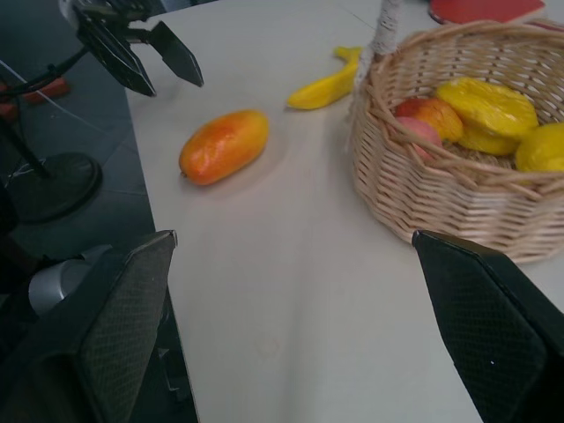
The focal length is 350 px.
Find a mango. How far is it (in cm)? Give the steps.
Pixel: (230, 141)
Edges: (180, 170), (268, 121)
Apparent size = sqrt((268 - 180)^2 + (170 - 121)^2) = 101 px
Actual size ≈ 10.5 cm
Distance = focal length * actual size / apparent size = 350 * 10.5 / 101 = 36.4 cm
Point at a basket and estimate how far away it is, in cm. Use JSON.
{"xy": [463, 194], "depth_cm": 23.6}
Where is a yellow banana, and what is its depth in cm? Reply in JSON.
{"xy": [323, 92], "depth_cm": 40.8}
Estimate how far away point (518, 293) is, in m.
0.064
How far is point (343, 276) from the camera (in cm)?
28.7
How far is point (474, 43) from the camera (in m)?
0.326
